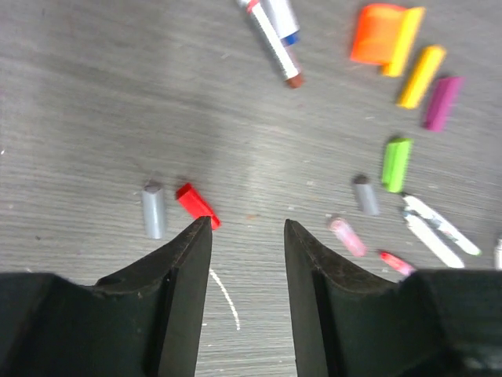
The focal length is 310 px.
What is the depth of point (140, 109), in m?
0.171
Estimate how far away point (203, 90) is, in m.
0.178
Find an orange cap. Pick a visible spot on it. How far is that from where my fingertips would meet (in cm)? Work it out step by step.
Where the fingertips would meet: pixel (246, 224), depth ≈ 14.9 cm
Orange cap: pixel (379, 25), depth ≈ 18.5 cm
Ahead = object depth - fingertip depth = 18.5 - 14.9 = 3.6 cm
Right of the fingertips ≈ 8.0 cm
Down from the fingertips ≈ -11.7 cm
Straight-line distance = √(ahead² + right² + down²) = √(3.6² + 8.0² + (-11.7)²) = 14.6 cm
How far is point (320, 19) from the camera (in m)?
0.186
